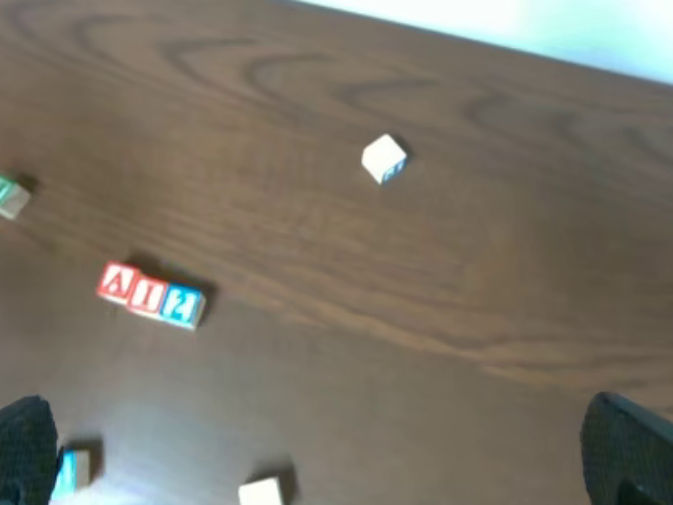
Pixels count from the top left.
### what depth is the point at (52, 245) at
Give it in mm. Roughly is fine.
511mm

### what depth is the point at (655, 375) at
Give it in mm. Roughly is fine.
498mm

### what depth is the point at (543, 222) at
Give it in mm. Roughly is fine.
537mm

